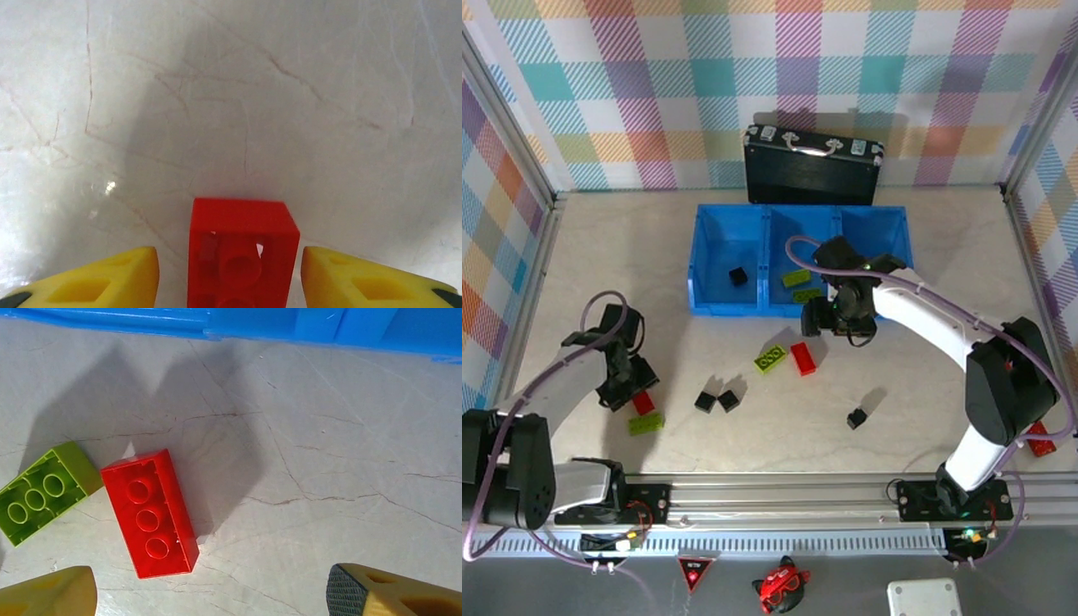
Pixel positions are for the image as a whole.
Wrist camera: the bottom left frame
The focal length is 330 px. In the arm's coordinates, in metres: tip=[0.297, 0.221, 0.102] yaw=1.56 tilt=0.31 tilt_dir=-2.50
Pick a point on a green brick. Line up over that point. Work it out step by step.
Green brick: at (41, 493)
Spot straight below the gripper: (242, 487)
Error right in the image ≈ -0.108 m
Error up in the image ≈ -0.002 m
Image right, in the arm's axes = (cos(yaw), sin(yaw)) = (cos(1.56), sin(1.56)) = (0.011, 1.000)
Image up, in the arm's axes = (-sin(yaw), cos(yaw)) = (-1.000, 0.011)
Move = error right * image right + error up * image up = -0.108 * (0.011, 1.000) + (-0.002) * (-1.000, 0.011) = (0.001, -0.108) m
New position = tip + move = (0.297, 0.221) + (0.001, -0.108) = (0.298, 0.113) m
Distance to move = sqrt(0.001^2 + (-0.108)^2) = 0.108 m
Lined up already (within 0.02 m)? 0.108 >= 0.02, so no
